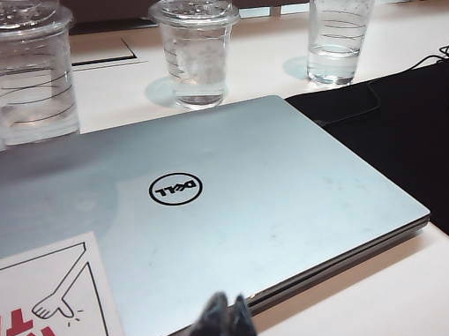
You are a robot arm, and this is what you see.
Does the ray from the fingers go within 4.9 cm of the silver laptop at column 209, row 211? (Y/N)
N
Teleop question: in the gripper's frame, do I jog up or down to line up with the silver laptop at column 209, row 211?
down
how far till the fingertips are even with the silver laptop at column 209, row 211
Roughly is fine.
17 cm
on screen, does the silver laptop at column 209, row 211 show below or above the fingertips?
above
